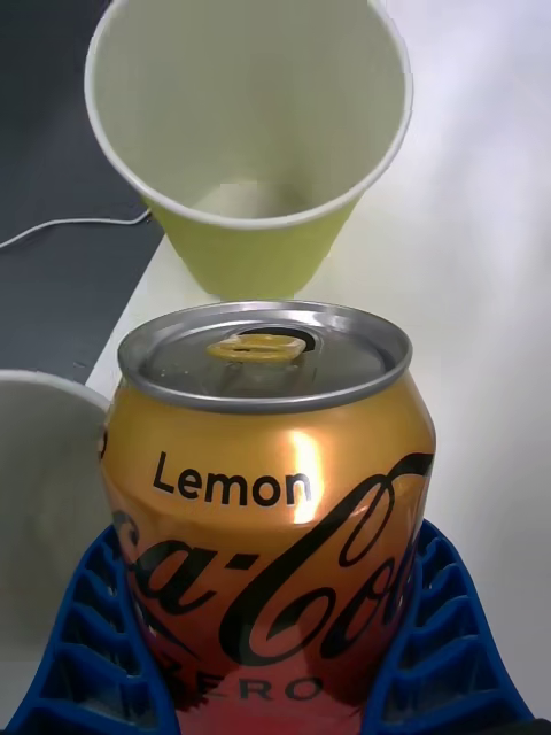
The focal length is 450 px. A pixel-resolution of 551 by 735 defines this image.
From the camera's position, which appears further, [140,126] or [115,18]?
[140,126]

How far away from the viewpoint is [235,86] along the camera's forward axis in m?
0.392

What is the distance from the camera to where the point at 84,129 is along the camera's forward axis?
1.413m

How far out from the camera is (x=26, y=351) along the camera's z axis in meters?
1.257

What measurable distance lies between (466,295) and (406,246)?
8.9 centimetres

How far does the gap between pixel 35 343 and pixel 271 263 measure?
3.756 feet

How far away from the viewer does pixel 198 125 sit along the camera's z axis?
413mm

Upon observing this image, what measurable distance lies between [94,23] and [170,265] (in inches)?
59.84

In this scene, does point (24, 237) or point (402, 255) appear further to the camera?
point (24, 237)

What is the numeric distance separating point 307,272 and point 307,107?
14.3 cm

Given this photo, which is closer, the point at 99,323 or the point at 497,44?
the point at 497,44

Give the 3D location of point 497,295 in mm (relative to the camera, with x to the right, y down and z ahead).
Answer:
(259, -86, 520)

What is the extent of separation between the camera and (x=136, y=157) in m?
0.336

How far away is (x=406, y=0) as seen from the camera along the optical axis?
0.594m

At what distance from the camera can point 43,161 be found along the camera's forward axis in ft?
4.547

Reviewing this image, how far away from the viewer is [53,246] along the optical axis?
1.330 m

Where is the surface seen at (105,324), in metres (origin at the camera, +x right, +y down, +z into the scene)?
(-0.480, -0.129, 1.280)
